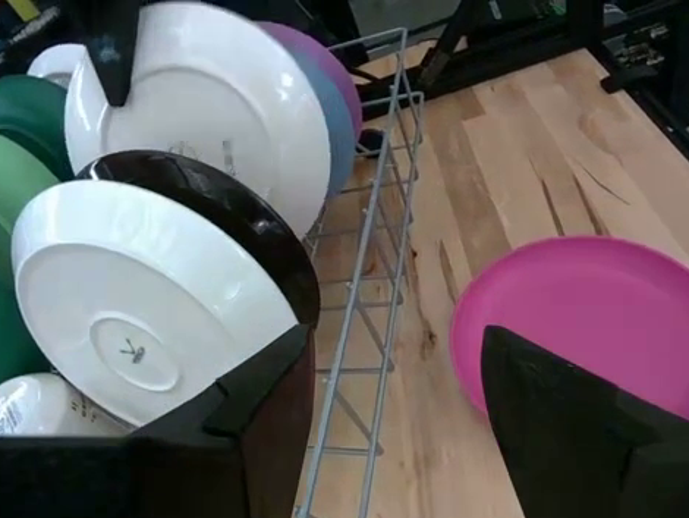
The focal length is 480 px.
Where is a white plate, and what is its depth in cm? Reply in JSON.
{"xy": [222, 107], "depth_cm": 34.9}
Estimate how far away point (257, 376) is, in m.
0.078
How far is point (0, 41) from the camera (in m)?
1.834
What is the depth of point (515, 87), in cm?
63.5
